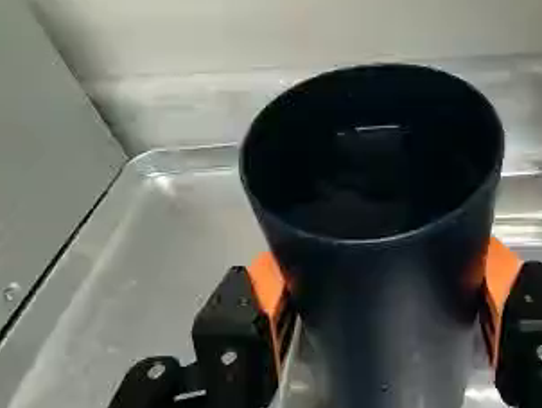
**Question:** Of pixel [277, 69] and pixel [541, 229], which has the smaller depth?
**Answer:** Pixel [541, 229]

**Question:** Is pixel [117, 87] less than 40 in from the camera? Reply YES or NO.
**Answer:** YES

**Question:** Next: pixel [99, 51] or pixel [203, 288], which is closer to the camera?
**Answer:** Pixel [203, 288]

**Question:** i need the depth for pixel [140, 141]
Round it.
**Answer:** 22 in

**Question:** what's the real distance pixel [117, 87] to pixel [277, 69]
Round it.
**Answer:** 7 in

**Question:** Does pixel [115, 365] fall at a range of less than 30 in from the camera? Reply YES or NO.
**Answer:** YES

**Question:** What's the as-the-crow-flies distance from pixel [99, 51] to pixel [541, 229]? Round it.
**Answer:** 19 in

